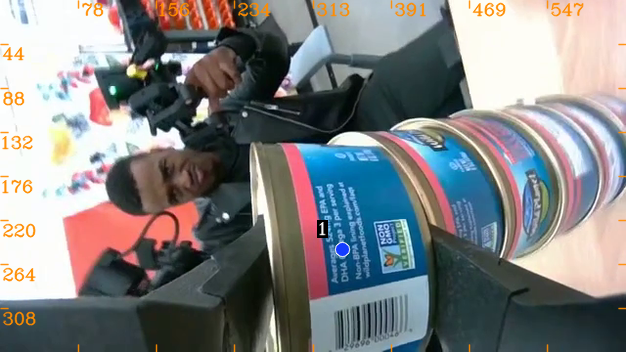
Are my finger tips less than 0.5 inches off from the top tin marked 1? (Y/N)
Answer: N
